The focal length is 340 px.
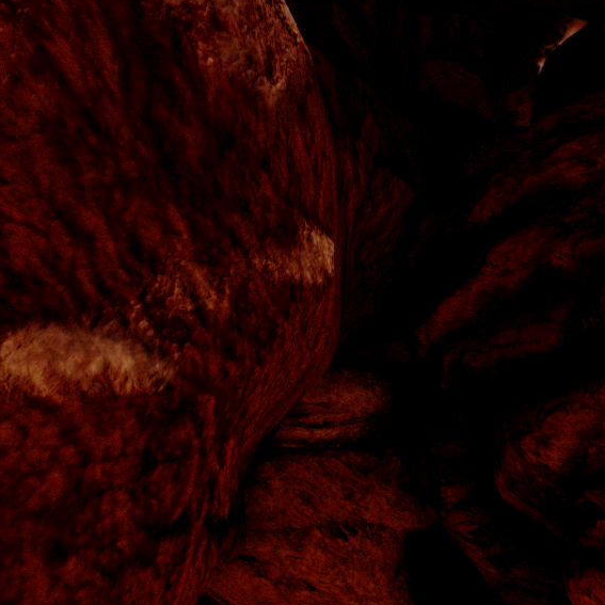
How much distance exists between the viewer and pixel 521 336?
546cm

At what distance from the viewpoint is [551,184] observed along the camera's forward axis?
5305 millimetres

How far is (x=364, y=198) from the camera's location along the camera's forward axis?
196 inches

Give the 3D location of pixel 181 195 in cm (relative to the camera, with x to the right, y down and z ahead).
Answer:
(-72, -63, 201)

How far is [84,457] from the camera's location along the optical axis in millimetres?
1498

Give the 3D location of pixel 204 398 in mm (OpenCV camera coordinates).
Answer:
(-620, 603, 2101)

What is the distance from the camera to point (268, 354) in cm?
267

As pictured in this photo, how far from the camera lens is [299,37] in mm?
3015

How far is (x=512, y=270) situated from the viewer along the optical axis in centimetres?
544

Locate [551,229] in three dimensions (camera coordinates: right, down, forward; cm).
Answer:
(355, -103, 508)

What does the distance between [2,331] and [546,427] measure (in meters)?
5.33

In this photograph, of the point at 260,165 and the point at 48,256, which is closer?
the point at 48,256

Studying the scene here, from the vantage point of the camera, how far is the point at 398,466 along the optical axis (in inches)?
310

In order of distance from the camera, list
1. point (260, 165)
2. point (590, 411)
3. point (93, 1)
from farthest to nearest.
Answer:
1. point (590, 411)
2. point (260, 165)
3. point (93, 1)

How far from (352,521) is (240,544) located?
2.58 metres

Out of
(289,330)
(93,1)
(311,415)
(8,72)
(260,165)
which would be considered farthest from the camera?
(311,415)

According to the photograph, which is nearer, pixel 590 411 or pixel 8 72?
pixel 8 72

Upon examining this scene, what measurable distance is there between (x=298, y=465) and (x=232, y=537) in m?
2.24

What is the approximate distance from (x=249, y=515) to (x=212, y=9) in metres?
8.09

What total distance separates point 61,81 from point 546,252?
575 centimetres

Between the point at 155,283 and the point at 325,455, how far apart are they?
7010 mm

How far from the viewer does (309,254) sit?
9.75 ft

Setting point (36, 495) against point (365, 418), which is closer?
point (36, 495)
